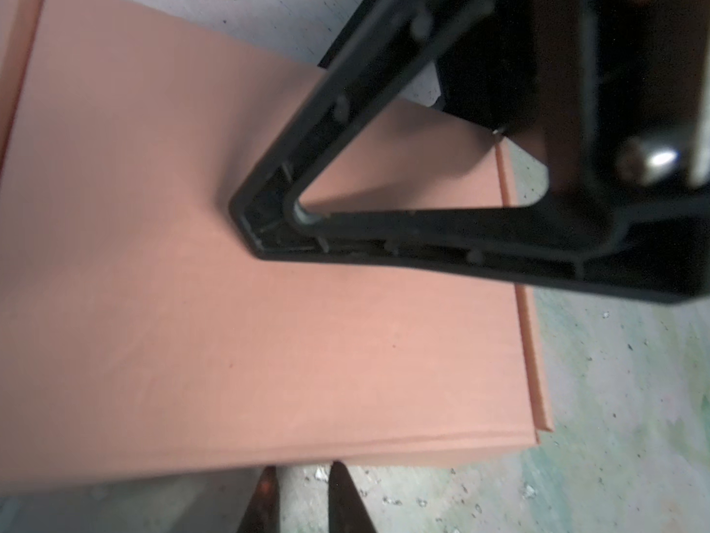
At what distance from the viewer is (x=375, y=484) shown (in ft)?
0.394

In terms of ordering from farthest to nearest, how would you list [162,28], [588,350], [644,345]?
[644,345]
[588,350]
[162,28]

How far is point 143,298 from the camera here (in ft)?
0.227

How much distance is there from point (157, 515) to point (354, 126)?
0.363ft

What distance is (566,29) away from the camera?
56mm

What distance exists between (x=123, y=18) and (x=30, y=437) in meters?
0.100

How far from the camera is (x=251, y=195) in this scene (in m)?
0.074

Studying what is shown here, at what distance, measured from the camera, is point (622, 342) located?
219 millimetres

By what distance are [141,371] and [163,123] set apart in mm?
60

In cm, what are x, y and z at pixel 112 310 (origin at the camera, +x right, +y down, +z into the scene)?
(-5.5, 0.9, 6.6)

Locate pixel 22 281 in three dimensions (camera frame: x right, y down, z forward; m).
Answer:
(-0.072, 0.003, 0.060)

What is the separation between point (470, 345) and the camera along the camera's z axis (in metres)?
0.107

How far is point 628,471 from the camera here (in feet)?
0.627

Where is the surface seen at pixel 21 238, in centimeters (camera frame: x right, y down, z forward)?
(-7.4, -0.6, 6.2)

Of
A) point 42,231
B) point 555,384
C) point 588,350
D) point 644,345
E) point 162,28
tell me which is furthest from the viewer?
point 644,345

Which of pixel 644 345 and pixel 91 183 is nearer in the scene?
pixel 91 183

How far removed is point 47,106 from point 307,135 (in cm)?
6.6

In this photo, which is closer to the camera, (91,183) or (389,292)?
(91,183)

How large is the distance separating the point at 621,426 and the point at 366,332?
0.185 m

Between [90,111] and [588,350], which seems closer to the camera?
[90,111]

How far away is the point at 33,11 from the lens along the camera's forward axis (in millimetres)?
76

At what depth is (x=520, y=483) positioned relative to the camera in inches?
6.07
